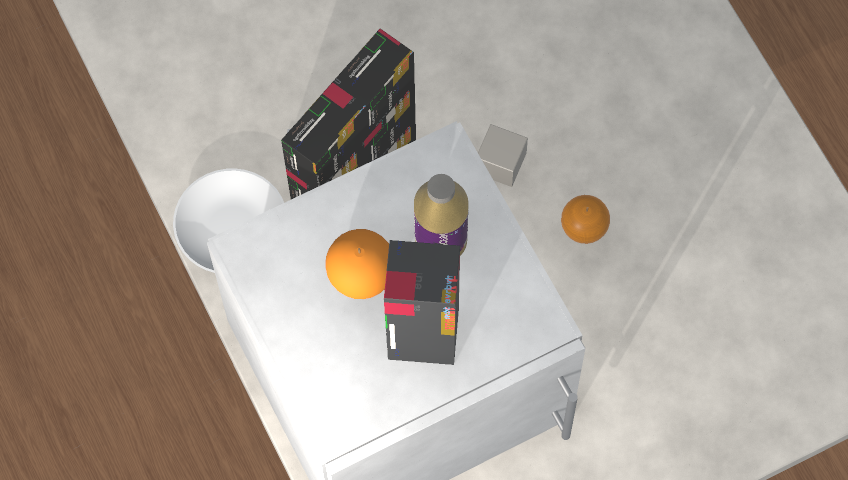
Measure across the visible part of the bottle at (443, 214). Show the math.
Physical span ≈ 6.0 cm
Endpoints: (414, 213), (467, 215)
Apparent span = √((467 - 414)² + (215 - 213)²) = 53 px
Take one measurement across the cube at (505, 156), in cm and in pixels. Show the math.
Physical span ≈ 5.5 cm
Endpoints: (481, 146), (521, 163)
Apparent span = √((521 - 481)² + (163 - 146)²) = 43 px
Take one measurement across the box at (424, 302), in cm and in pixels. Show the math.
Physical span ≈ 7.7 cm
Endpoints: (384, 299), (458, 305)
Apparent span = √((458 - 384)² + (305 - 299)²) = 74 px
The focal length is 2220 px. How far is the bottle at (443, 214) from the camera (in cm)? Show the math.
Distance from the camera = focal length · physical span / apparent span = 2220 · 6.0 / 53 = 251.3 cm
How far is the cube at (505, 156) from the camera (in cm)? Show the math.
Distance from the camera = focal length · physical span / apparent span = 2220 · 5.5 / 43 = 284.0 cm
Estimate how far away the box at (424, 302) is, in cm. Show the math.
Distance from the camera = focal length · physical span / apparent span = 2220 · 7.7 / 74 = 231.0 cm
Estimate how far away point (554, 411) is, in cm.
269.5
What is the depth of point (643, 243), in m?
2.852
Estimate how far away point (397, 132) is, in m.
2.773
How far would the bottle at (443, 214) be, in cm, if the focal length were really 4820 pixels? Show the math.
Distance from the camera = focal length · physical span / apparent span = 4820 · 6.0 / 53 = 545.7 cm
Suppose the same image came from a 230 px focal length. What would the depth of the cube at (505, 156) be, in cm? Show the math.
Distance from the camera = focal length · physical span / apparent span = 230 · 5.5 / 43 = 29.4 cm
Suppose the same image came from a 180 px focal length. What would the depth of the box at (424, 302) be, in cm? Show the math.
Distance from the camera = focal length · physical span / apparent span = 180 · 7.7 / 74 = 18.7 cm
